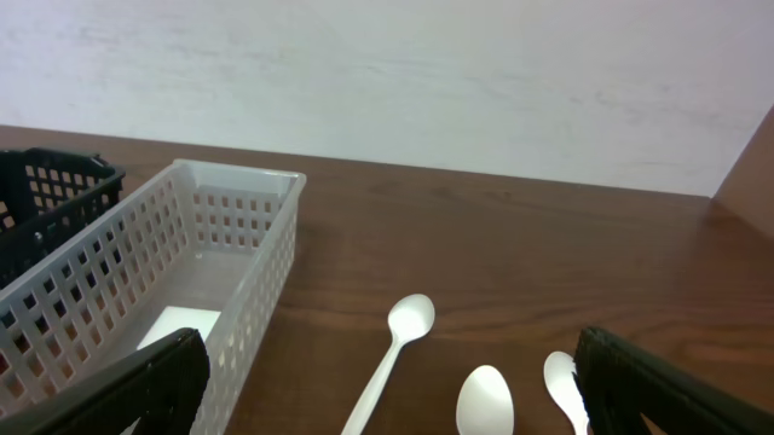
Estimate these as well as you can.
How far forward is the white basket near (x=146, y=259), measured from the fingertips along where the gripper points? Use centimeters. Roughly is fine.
22 cm
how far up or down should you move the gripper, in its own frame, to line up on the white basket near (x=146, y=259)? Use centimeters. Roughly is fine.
down: 10 cm
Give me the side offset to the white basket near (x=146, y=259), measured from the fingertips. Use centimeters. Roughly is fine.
left: 21 cm
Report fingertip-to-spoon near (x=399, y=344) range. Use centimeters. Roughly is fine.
23 cm
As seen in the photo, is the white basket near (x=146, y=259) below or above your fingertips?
above
